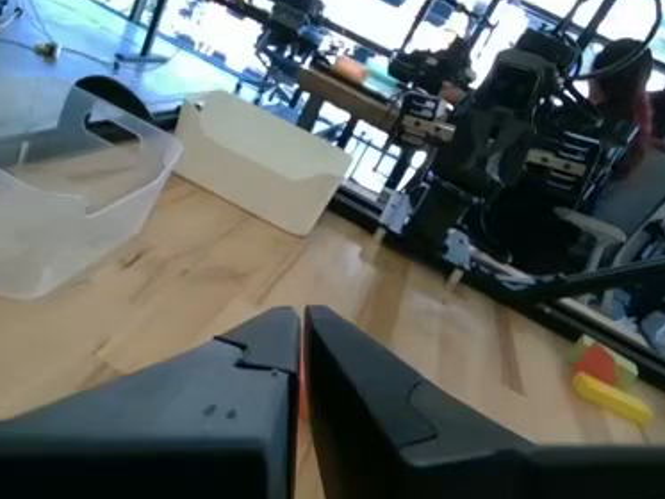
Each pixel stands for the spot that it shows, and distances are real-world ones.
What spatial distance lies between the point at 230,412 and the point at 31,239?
297mm

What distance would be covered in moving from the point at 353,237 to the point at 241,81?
156.71 inches

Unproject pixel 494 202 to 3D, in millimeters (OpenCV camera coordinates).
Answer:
(202, -61, 770)

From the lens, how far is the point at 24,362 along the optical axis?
29.5 centimetres

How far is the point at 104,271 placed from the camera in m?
0.40

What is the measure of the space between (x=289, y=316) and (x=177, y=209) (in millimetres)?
474

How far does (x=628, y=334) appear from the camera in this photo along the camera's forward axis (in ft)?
2.65

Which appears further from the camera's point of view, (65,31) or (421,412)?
(65,31)

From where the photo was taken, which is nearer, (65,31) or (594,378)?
(594,378)

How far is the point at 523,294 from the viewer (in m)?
0.76

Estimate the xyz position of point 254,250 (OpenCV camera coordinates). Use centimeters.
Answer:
(-7.7, 0.1, 55.3)

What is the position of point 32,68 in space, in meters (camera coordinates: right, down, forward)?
(-1.855, -1.125, 3.321)

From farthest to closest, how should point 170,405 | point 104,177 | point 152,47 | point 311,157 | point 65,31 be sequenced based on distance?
1. point 152,47
2. point 65,31
3. point 311,157
4. point 104,177
5. point 170,405

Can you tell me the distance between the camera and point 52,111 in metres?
0.47

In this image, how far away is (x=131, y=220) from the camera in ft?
1.41

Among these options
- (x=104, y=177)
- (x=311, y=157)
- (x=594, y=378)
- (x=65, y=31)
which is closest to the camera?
(x=104, y=177)

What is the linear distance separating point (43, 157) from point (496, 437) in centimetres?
52.7

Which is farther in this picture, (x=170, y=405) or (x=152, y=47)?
(x=152, y=47)

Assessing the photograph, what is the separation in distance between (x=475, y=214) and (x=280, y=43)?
3.74 metres

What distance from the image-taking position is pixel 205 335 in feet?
1.31

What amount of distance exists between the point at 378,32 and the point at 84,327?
419.0cm

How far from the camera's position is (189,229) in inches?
20.67

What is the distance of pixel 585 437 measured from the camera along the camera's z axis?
1.802 feet
